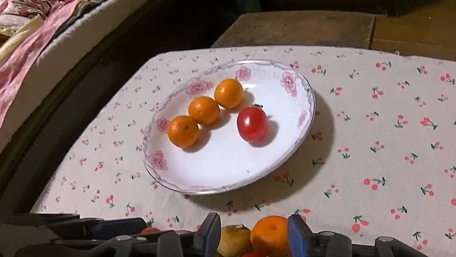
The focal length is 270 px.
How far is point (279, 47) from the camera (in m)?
0.369
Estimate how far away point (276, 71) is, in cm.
30.2
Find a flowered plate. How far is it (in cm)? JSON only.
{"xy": [221, 162], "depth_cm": 27.2}
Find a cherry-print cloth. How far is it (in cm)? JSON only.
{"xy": [411, 151], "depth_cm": 22.1}
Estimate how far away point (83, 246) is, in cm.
14.5
